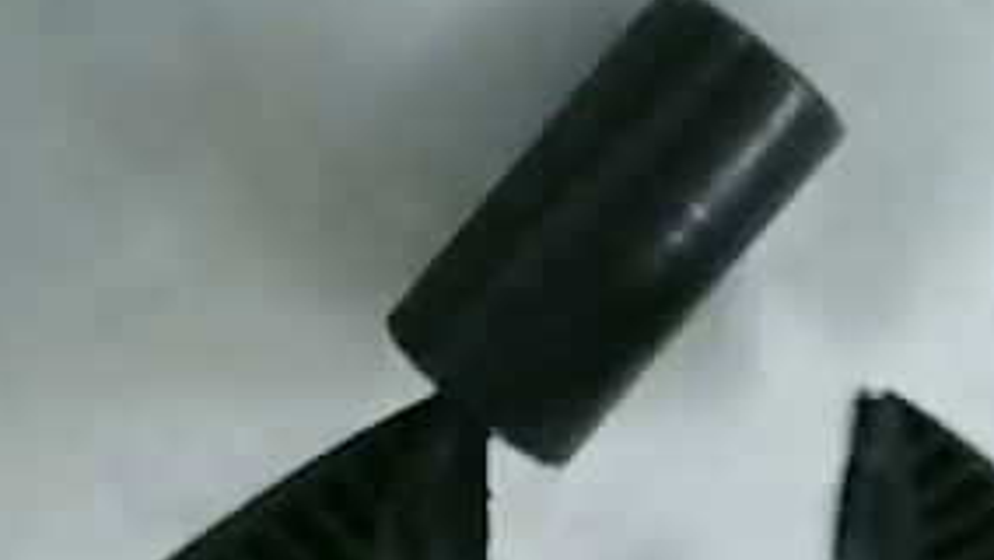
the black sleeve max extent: 3.4 centimeters.
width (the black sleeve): 1.7 centimeters.
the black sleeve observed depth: 11.2 centimeters.
